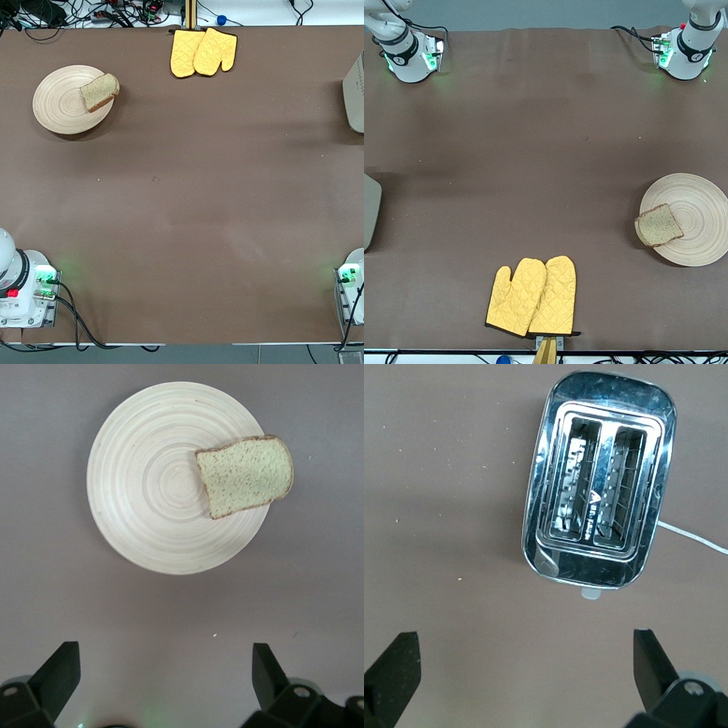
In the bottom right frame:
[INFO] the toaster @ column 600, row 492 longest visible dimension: 9.5 inches
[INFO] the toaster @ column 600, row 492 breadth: 6.1 inches
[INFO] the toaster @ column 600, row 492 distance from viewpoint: 16.4 inches
